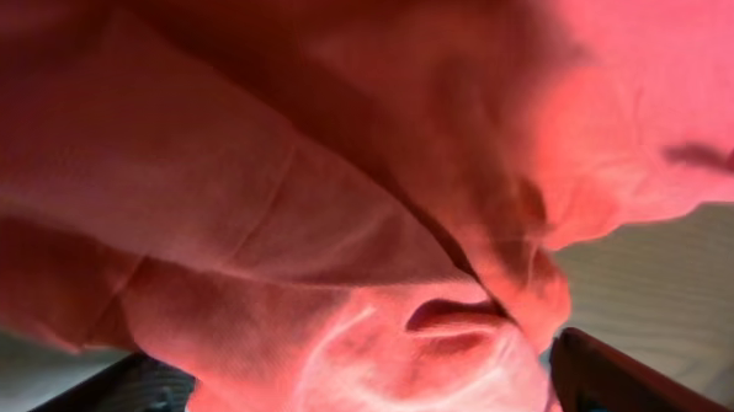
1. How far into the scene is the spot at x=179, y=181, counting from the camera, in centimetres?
7.8 centimetres.
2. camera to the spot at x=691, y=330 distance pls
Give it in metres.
0.241 metres.
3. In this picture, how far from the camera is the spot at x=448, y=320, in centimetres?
11.9 centimetres.
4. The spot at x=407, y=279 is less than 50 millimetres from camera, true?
No.
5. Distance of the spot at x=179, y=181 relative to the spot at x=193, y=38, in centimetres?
2.7 centimetres.
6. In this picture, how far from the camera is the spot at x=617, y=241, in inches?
6.5 inches.
